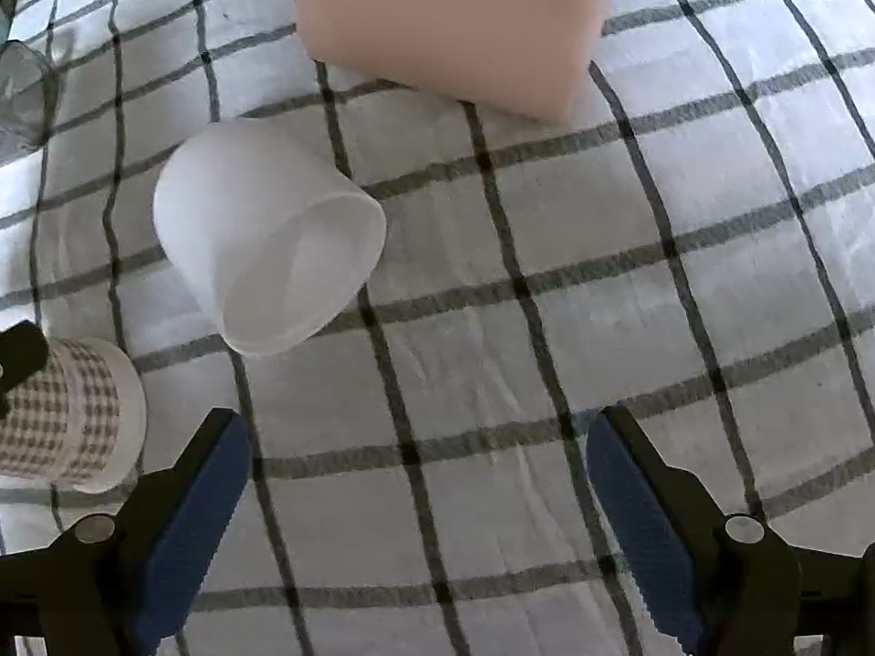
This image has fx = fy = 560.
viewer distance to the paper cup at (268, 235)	0.153 meters
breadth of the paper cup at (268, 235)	0.059 meters
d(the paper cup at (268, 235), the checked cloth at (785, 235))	0.185 meters
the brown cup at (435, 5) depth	0.177 meters
